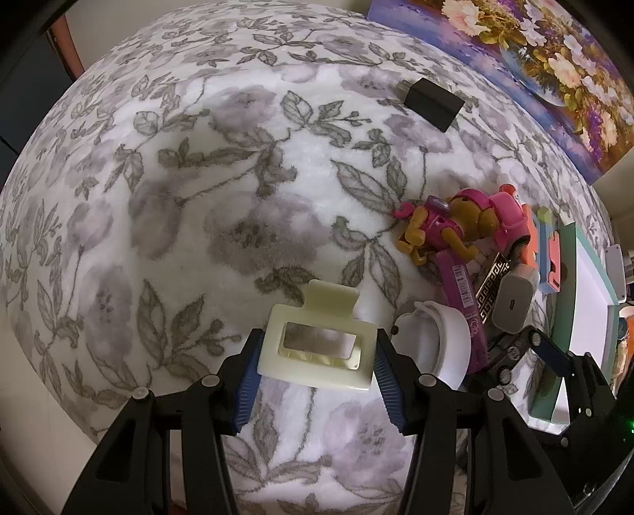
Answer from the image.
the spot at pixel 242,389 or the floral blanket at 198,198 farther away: The floral blanket at 198,198
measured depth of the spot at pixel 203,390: 6.7 centimetres
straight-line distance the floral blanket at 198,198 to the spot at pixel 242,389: 13.0 centimetres
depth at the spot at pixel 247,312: 13.8 centimetres
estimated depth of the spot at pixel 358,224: 15.6 centimetres
